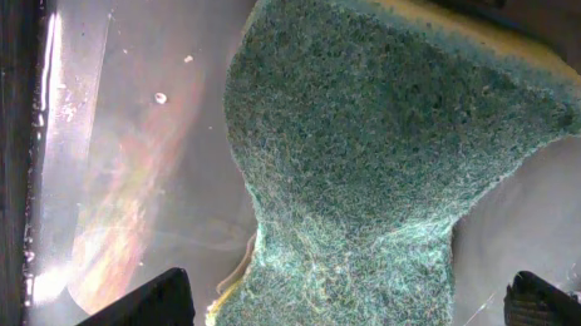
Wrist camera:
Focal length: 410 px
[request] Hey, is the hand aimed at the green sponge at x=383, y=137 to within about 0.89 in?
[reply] no
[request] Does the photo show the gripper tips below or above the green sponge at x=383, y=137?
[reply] below
